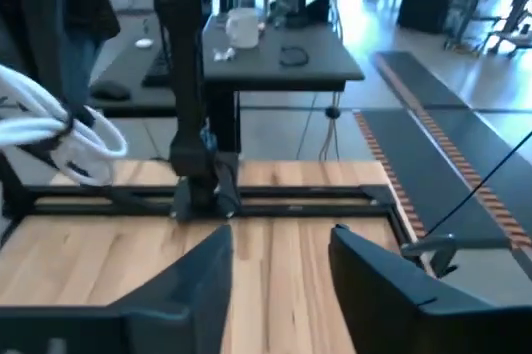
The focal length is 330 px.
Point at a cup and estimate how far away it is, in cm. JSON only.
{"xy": [241, 28], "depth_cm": 98.4}
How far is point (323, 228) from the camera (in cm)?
63.1
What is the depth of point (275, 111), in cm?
278.7
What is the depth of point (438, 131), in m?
2.648
